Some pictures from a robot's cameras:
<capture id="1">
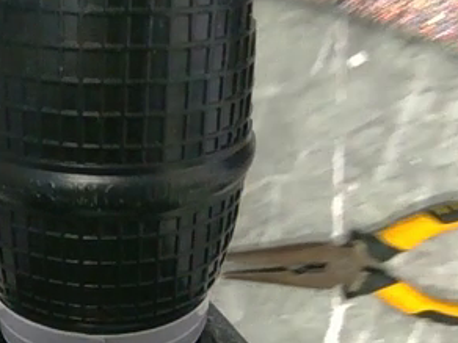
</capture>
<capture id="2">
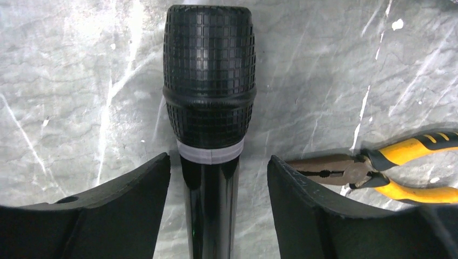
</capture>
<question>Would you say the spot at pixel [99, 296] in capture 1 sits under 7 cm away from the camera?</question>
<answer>no</answer>
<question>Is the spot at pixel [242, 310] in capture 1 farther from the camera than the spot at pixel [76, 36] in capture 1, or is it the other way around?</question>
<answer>the spot at pixel [242, 310] in capture 1</answer>
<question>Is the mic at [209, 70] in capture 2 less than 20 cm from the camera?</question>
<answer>yes</answer>
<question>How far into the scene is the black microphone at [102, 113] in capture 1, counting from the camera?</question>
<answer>8.5 cm</answer>
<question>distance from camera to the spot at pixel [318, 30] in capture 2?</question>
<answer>13.4 cm</answer>
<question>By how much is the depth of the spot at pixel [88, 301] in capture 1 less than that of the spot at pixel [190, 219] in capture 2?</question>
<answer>4.2 cm</answer>
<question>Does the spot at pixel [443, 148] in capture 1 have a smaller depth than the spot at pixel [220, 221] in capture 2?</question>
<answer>no</answer>
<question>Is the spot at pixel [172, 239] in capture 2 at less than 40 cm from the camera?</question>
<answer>yes</answer>
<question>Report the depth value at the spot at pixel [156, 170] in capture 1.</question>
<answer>8.9 cm</answer>
